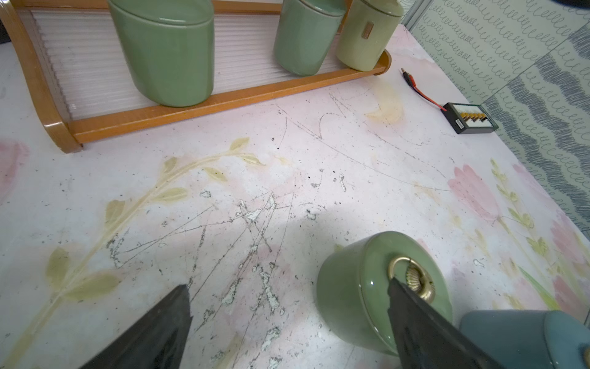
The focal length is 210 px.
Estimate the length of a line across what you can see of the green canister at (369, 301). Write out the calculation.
Actual size ≈ 9.5 cm
Opposite edges: (329, 327), (433, 261)
Apparent size = √((433 − 329)² + (327 − 261)²) = 123 px
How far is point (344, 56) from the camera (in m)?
0.35
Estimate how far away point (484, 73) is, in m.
0.56
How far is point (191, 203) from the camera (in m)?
0.19
